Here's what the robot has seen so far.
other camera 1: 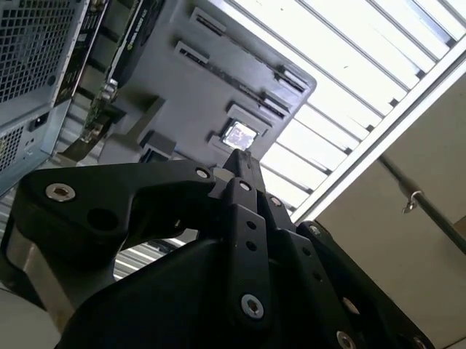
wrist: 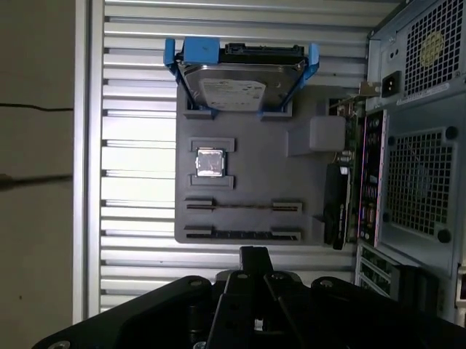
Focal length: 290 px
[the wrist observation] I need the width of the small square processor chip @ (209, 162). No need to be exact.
4 cm.
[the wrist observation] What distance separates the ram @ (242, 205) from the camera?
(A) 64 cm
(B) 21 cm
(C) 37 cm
(C)
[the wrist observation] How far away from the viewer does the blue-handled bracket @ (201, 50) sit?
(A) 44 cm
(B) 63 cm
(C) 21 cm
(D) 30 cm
(C)
